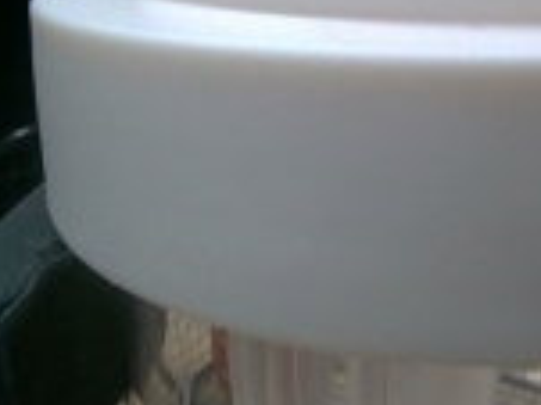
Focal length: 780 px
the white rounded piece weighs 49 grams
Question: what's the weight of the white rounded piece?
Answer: 49 grams

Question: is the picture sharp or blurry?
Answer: pretty blurry

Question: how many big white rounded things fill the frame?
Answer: one

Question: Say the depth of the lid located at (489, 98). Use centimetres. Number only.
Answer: 4.5

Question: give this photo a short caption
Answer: close-up of a smooth white rounded object

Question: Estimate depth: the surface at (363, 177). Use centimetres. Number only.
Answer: 4.9

